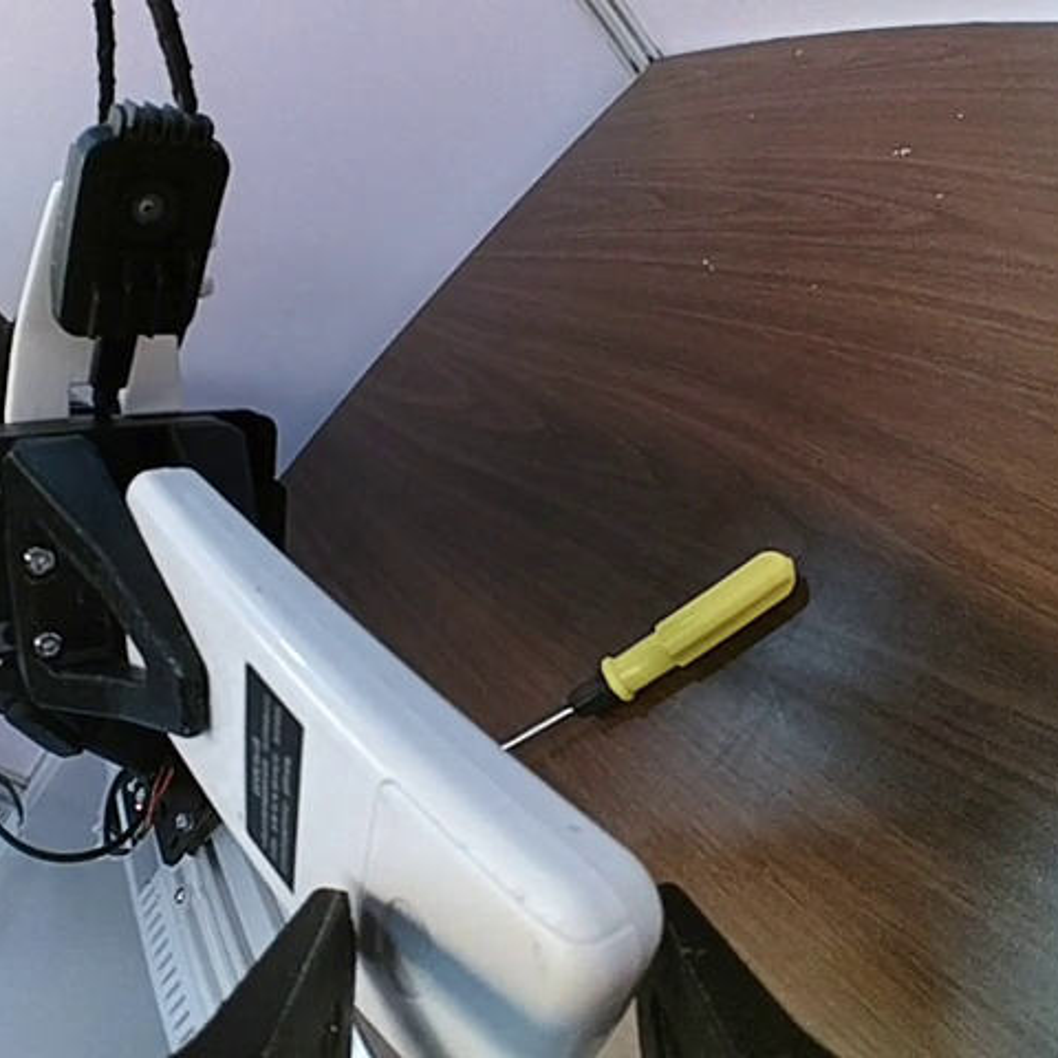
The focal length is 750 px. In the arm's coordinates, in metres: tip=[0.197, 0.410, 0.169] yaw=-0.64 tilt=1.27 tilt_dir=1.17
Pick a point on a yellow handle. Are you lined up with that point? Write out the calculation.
Yellow handle: at (763, 583)
Where the gripper would land if it went straight down: (494, 925)
Gap right in the picture ≈ 0.018 m
Gap up in the picture ≈ 0.141 m
Picture right, in the arm's axes = (cos(yaw), sin(yaw)) = (cos(-0.64), sin(-0.64)) = (0.802, -0.597)
Picture up, in the arm's axes = (-sin(yaw), cos(yaw)) = (0.597, 0.802)
Move = gap right × picture right + gap up × picture up = 0.018 × (0.802, -0.597) + 0.141 × (0.597, 0.802) = (0.099, 0.102) m
Target = tip + move = (0.197, 0.410) + (0.099, 0.102) = (0.296, 0.512) m
Distance to move = √(0.099² + 0.102²) = 0.142 m
Lined up (within 0.02 m)? 0.142 ≥ 0.02, so no
